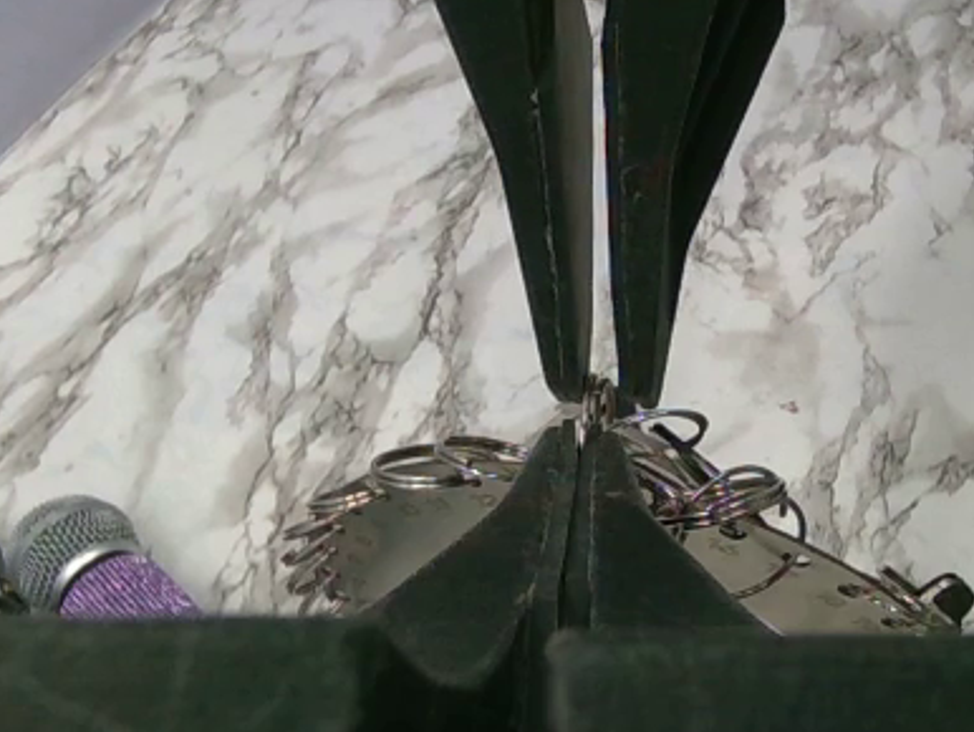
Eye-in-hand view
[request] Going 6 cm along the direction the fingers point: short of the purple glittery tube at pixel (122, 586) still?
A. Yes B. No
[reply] A.
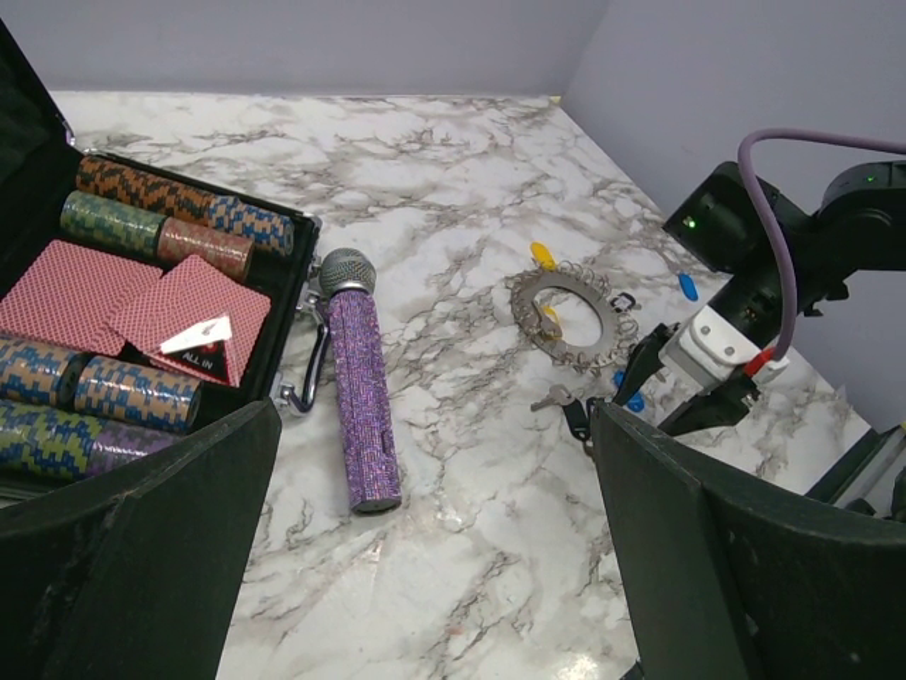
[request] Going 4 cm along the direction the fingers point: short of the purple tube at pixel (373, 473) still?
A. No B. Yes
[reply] B.
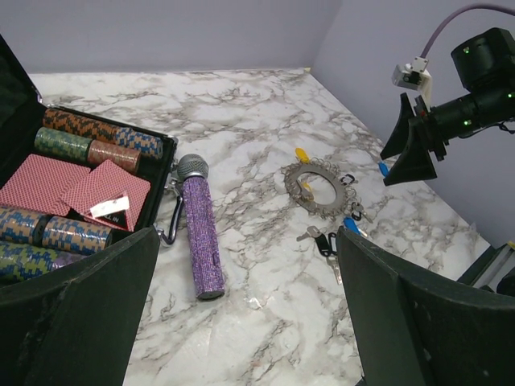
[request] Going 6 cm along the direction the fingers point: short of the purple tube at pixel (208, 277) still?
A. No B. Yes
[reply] B.
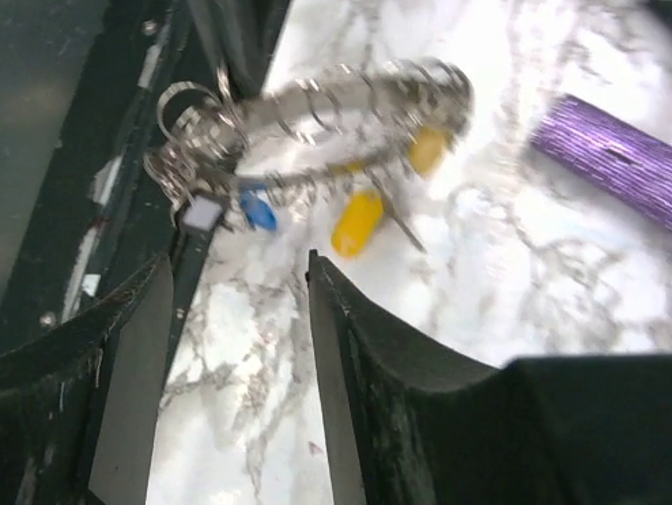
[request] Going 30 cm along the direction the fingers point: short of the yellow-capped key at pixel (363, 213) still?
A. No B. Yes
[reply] A.
